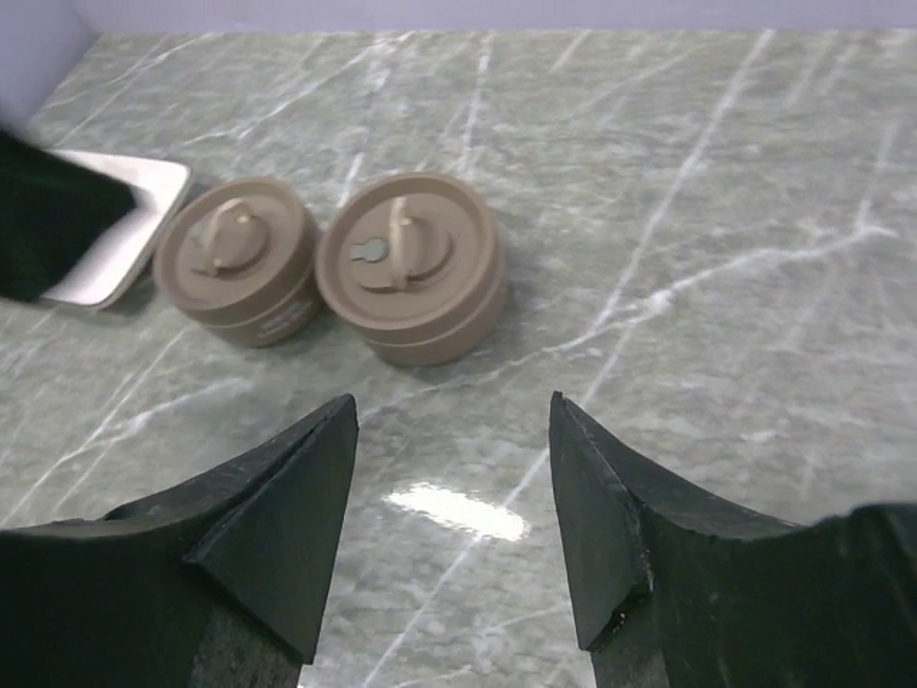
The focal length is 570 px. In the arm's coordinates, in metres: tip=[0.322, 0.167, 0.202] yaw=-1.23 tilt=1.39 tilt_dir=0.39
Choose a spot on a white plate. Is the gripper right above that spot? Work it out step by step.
White plate: pixel (119, 254)
Going straight down, the gripper lands at: (547, 538)
Offset right in the image ≈ -0.342 m
Offset up in the image ≈ 0.236 m
Image right, in the arm's axes = (cos(yaw), sin(yaw)) = (cos(-1.23), sin(-1.23)) = (0.334, -0.942)
Image up, in the arm's axes = (-sin(yaw), cos(yaw)) = (0.942, 0.334)
Move = offset right * image right + offset up * image up = -0.342 * (0.334, -0.942) + 0.236 * (0.942, 0.334) = (0.108, 0.401) m
Target = tip + move = (0.322, 0.167) + (0.108, 0.401) = (0.430, 0.568) m
Length of the move = sqrt(0.108^2 + 0.401^2) = 0.415 m
Lined up (within 0.02 m)? 0.415 >= 0.02, so no
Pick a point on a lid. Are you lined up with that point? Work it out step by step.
Lid: pixel (237, 250)
Going straight down, the gripper lands at: (547, 538)
Offset right in the image ≈ -0.193 m
Offset up in the image ≈ 0.185 m
Image right, in the arm's axes = (cos(yaw), sin(yaw)) = (cos(-1.23), sin(-1.23)) = (0.334, -0.942)
Image up, in the arm's axes = (-sin(yaw), cos(yaw)) = (0.942, 0.334)
Move = offset right * image right + offset up * image up = -0.193 * (0.334, -0.942) + 0.185 * (0.942, 0.334) = (0.110, 0.244) m
Target = tip + move = (0.322, 0.167) + (0.110, 0.244) = (0.432, 0.411) m
Length of the move = sqrt(0.110^2 + 0.244^2) = 0.268 m
Lined up (within 0.02 m)? 0.268 >= 0.02, so no
